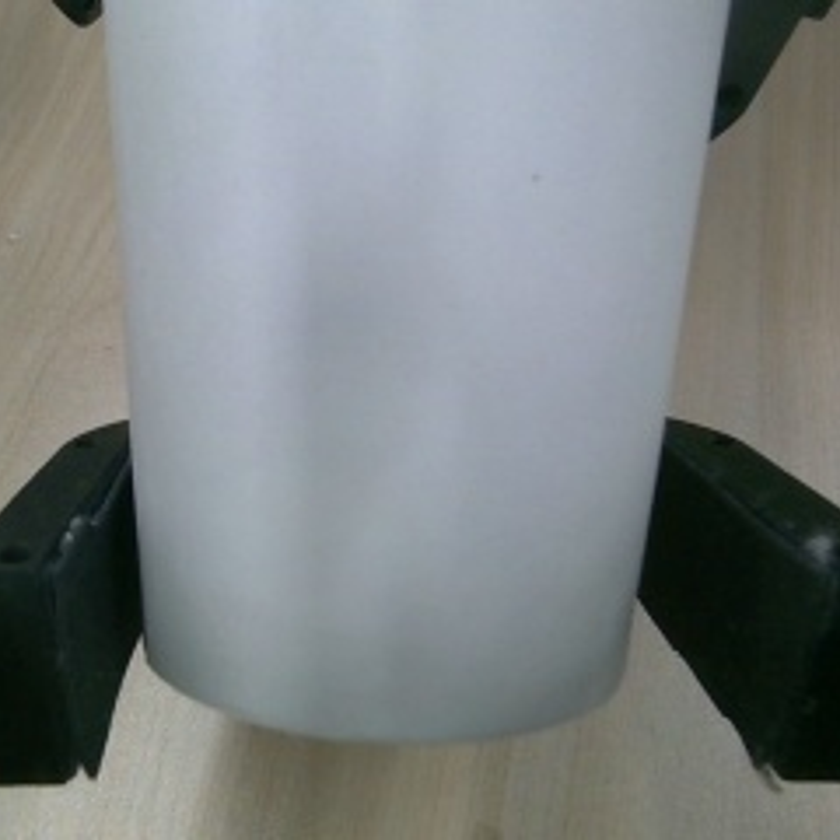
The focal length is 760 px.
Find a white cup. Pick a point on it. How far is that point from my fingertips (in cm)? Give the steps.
Where the fingertips would meet: pixel (387, 470), depth ≈ 11.4 cm
White cup: pixel (411, 166), depth ≈ 5.3 cm
Forward = object depth − fingertip depth = 5.3 − 11.4 = -6.1 cm
Right of the fingertips ≈ -0.3 cm
Down from the fingertips ≈ -2.5 cm
Distance = √(forward² + right² + down²) = √((-6.1)² + (-0.3)² + (-2.5)²) = 6.6 cm
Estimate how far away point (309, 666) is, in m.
0.07
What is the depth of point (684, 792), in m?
0.14
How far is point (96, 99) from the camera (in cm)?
19.4
